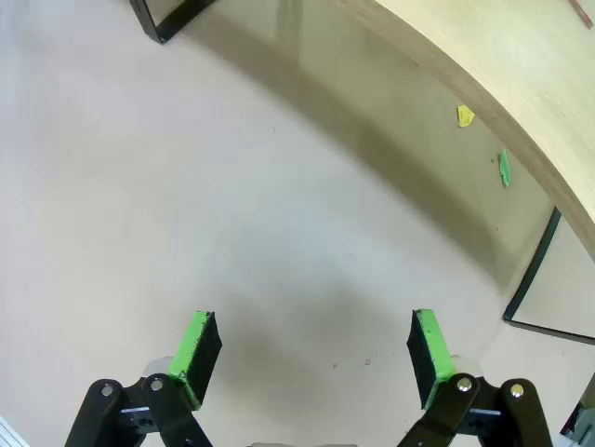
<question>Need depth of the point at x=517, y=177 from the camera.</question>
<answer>In camera coordinates, the point at x=517, y=177 has a depth of 23.5 cm.</answer>
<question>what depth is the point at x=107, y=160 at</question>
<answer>The camera sees the point at x=107, y=160 at a depth of 25.3 cm.</answer>
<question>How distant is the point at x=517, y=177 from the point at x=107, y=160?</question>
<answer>The distance of the point at x=107, y=160 from the point at x=517, y=177 is about 34.3 cm.</answer>
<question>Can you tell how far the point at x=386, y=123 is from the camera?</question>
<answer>The distance from the camera to the point at x=386, y=123 is 24.5 cm.</answer>
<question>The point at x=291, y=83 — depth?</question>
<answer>The camera is separated from the point at x=291, y=83 by 25.3 cm.</answer>
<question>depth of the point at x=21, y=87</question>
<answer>The range from the camera to the point at x=21, y=87 is 27.5 cm.</answer>
